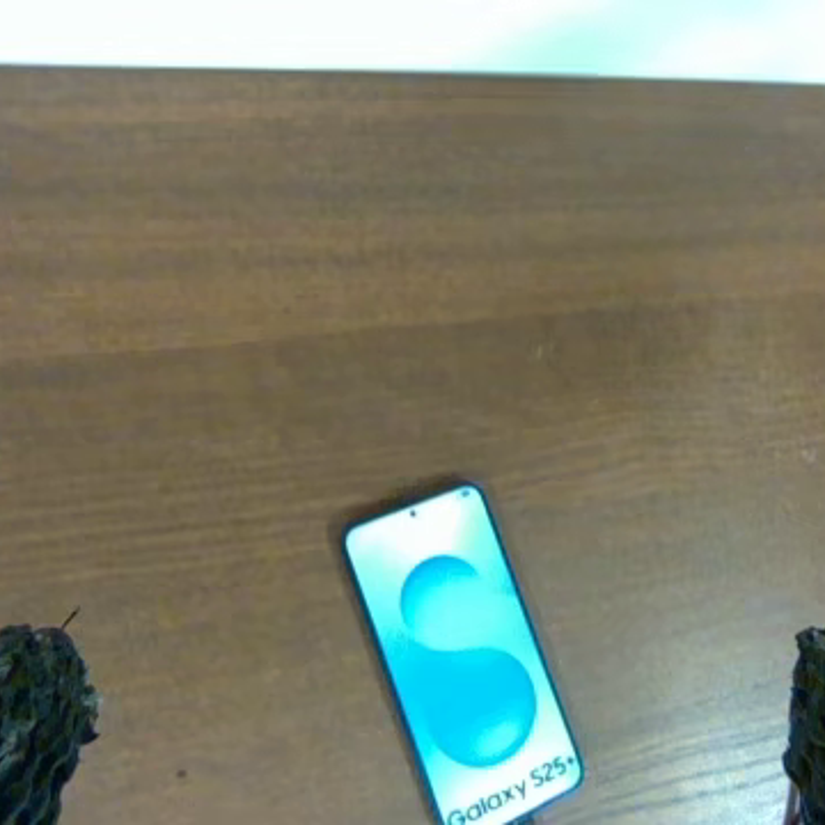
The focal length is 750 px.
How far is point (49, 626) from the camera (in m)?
0.32
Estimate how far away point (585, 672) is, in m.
0.38
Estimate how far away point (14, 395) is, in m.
0.33
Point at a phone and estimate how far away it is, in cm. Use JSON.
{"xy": [484, 720], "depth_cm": 35.4}
